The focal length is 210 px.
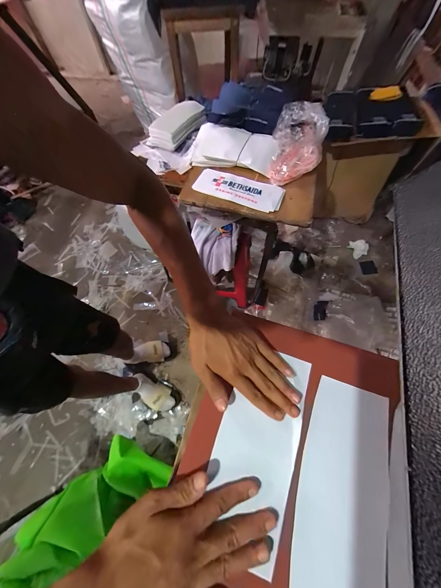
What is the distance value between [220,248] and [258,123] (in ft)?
1.542

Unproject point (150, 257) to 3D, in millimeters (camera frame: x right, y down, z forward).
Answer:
(-481, -252, 1451)

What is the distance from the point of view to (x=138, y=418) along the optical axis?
1.030m

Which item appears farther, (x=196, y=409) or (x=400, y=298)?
(x=400, y=298)

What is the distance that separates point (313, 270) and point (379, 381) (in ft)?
3.667

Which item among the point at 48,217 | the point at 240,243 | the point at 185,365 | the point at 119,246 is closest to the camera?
the point at 240,243

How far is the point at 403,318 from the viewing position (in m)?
1.103

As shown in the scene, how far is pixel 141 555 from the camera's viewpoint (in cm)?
21.4

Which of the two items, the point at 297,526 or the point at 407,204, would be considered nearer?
the point at 297,526

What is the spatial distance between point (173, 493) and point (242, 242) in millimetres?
931

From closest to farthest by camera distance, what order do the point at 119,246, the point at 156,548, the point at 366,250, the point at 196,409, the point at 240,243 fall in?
the point at 156,548
the point at 196,409
the point at 240,243
the point at 366,250
the point at 119,246

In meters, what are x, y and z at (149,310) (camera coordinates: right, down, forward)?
(-0.429, 0.101, 1.271)

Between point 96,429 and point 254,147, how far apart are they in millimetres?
1355

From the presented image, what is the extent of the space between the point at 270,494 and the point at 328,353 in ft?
0.699

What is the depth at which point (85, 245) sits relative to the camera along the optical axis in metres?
1.507

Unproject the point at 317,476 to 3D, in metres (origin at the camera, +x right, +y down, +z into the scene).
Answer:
(0.139, 0.262, 0.302)

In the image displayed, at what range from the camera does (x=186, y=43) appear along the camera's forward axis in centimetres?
110.8

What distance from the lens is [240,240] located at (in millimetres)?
1019

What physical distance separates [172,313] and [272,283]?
66.8 cm

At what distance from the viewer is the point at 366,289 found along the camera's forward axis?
1206mm

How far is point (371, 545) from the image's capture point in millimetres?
256

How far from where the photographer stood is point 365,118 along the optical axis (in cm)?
93.4

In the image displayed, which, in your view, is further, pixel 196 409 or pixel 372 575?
pixel 196 409
